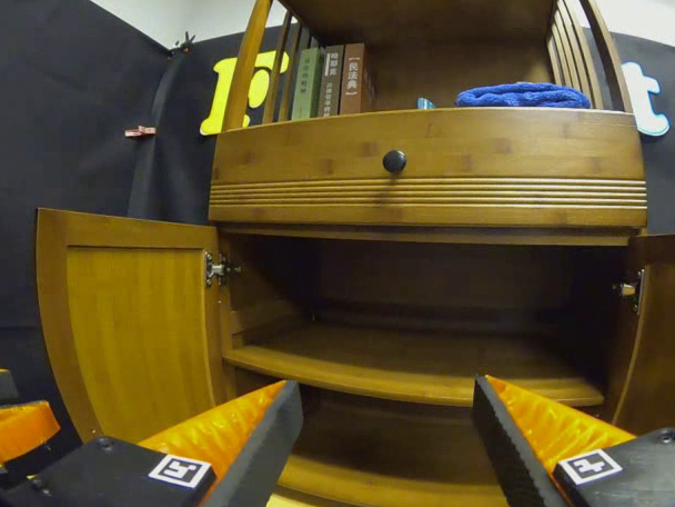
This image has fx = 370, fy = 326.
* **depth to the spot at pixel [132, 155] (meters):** 0.929
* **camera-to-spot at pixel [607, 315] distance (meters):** 0.365
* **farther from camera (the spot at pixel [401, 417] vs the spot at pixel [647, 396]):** spot at pixel [401, 417]
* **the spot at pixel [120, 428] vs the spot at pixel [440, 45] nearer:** spot at pixel [120, 428]
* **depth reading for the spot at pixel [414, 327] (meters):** 0.735
